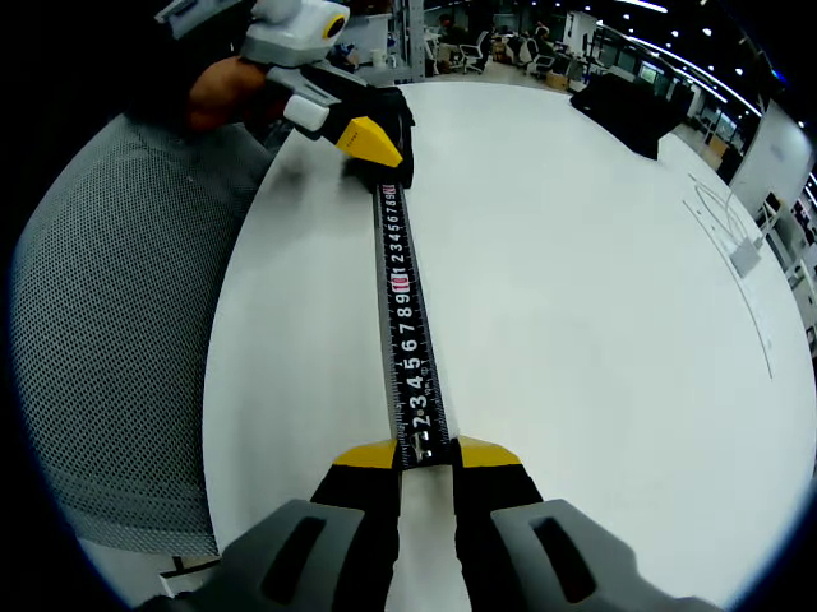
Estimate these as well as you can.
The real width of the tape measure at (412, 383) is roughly 1 in.
